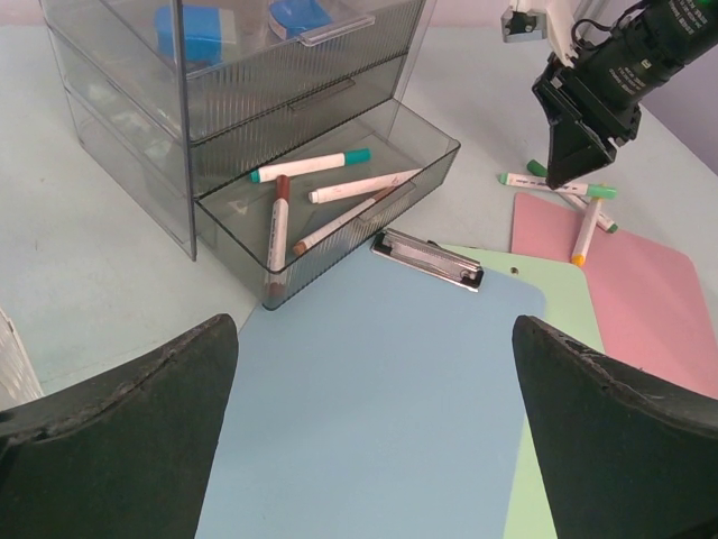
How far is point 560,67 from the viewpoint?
1.346 ft

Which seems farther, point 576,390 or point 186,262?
point 186,262

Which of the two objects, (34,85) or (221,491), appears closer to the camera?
(221,491)

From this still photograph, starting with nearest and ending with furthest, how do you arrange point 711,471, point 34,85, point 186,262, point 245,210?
point 711,471
point 186,262
point 245,210
point 34,85

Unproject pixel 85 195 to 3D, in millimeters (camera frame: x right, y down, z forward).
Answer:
(-220, -59, 395)

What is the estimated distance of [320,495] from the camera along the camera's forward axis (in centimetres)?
29.7

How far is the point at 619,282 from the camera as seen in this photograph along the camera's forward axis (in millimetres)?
472

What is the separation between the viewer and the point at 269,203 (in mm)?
425

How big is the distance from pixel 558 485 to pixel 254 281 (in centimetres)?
27.3

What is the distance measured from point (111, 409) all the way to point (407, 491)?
0.265 metres

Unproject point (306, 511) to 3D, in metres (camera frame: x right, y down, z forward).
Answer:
(-0.031, 0.146, 0.291)

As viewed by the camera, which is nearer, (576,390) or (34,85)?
(576,390)

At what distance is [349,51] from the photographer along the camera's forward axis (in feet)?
1.179

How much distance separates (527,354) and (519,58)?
0.700 m

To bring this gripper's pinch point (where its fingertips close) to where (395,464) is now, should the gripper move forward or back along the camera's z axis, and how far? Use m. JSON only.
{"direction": "forward", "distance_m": 0.167}

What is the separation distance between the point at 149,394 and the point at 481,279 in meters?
0.346

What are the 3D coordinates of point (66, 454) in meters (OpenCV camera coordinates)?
(-0.043, 0.027, 0.071)

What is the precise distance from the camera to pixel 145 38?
0.262m

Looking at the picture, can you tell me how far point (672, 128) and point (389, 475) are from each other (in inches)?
28.79

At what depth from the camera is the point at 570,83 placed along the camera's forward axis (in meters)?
0.409

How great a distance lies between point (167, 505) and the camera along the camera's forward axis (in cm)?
10.4

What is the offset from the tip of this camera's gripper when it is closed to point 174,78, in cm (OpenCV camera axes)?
(-10.3, -12.1, 11.2)

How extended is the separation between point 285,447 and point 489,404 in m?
0.151

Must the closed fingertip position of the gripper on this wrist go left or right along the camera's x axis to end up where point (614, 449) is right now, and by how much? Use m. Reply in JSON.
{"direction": "right", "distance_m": 0.042}

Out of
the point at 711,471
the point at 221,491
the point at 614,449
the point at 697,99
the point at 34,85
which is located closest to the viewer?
the point at 711,471

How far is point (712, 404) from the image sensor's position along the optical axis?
0.260 ft

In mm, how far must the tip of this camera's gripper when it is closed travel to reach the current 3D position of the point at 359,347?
215
